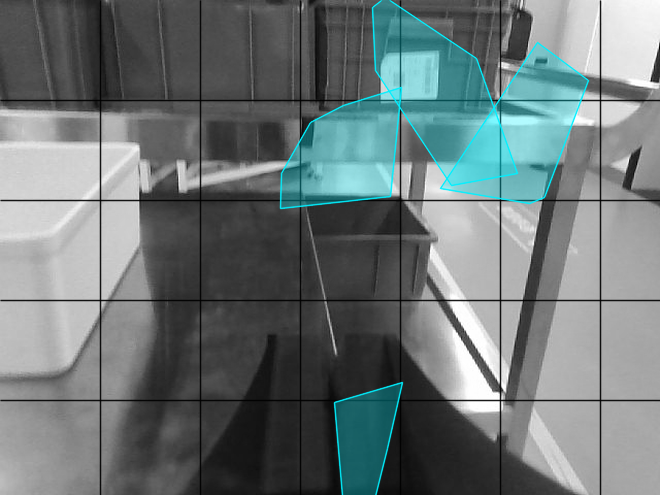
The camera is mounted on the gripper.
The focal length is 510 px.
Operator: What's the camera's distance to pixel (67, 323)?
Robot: 33.1 centimetres
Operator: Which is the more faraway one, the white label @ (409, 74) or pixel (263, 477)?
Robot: The white label @ (409, 74)
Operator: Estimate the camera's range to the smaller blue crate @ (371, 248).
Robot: 117.2 centimetres
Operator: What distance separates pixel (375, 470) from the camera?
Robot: 7.5 centimetres
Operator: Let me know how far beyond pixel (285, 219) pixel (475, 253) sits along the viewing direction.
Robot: 152.6 centimetres
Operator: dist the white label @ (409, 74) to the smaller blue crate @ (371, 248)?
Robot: 45.4 centimetres
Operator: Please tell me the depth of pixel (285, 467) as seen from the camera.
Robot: 7.4 centimetres
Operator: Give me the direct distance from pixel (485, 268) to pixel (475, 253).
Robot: 14.2 centimetres
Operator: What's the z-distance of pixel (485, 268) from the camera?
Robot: 201.6 centimetres
